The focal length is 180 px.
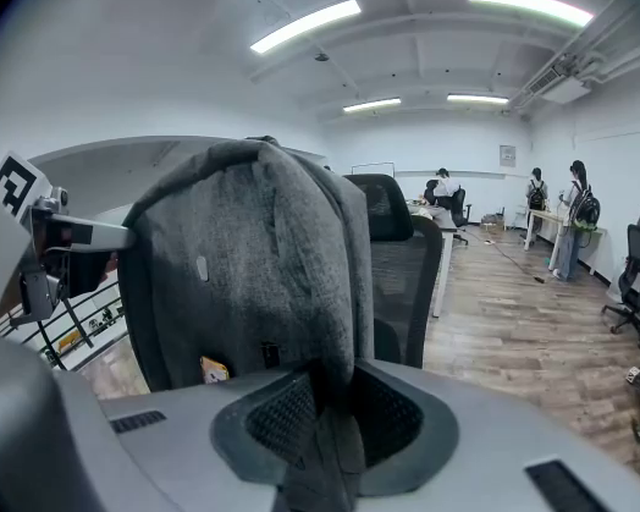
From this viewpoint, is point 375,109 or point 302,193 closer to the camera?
point 302,193

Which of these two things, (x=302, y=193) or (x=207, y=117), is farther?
(x=207, y=117)

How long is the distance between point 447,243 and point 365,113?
5.307m

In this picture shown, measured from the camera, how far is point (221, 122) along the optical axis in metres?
2.741

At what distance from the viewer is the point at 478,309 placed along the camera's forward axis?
55.23 inches

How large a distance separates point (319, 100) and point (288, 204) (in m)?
5.864

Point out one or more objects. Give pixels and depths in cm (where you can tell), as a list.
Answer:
- chair (402, 271): 48.8 cm
- bag (250, 271)

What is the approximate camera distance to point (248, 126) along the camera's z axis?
3233 millimetres

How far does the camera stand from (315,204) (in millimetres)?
103

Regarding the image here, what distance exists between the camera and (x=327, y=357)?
94mm

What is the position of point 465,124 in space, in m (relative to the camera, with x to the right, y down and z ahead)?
(3.695, -3.570, 3.469)

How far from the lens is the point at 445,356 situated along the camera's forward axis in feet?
3.449

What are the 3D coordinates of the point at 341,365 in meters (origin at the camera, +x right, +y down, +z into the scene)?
(0.011, 0.061, 0.091)

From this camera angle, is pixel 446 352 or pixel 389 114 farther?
pixel 389 114

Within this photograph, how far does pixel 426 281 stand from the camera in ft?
1.515

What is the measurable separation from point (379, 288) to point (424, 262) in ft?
0.491

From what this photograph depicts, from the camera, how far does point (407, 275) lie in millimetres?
484

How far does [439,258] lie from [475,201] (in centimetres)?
553.4
